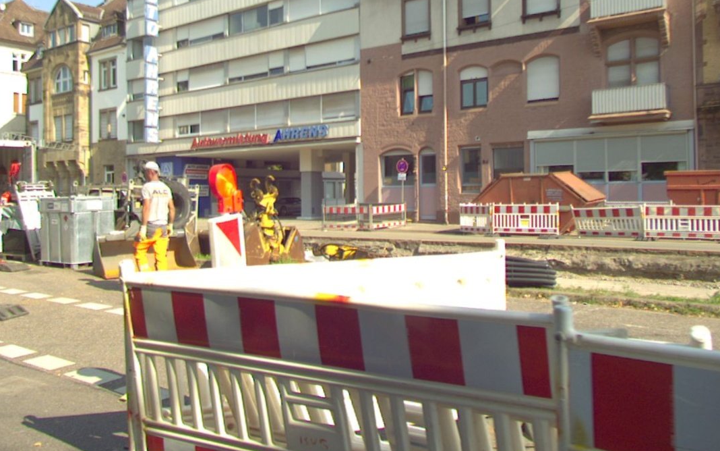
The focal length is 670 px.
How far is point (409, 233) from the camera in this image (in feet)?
91.4

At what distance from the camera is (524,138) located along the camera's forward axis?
28.8 metres

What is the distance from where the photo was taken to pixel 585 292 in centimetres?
841

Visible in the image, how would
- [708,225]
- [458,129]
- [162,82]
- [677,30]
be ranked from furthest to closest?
[162,82] → [458,129] → [677,30] → [708,225]

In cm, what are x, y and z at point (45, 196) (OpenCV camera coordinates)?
(-665, -59, 1362)

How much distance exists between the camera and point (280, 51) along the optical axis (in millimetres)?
36245

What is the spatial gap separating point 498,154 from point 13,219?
70.1 ft

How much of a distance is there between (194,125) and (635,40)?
25285 millimetres

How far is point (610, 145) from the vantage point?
88.1 ft

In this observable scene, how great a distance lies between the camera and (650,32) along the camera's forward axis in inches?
1019

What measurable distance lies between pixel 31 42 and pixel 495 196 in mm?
52154

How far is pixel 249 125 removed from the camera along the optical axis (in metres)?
38.0

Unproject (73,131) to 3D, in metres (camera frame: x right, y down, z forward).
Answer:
(-20.83, -6.63, 46.80)

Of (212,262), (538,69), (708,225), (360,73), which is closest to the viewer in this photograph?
(212,262)

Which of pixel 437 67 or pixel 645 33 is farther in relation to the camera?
pixel 437 67

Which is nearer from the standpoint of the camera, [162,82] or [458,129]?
[458,129]

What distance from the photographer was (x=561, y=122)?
27.9m

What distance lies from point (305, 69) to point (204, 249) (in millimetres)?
23705

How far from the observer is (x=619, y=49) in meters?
26.7

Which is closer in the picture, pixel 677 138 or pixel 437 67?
pixel 677 138

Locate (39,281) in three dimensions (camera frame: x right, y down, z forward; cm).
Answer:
(-527, 91, 1067)

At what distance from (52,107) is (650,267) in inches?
1806

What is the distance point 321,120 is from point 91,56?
21.6 meters
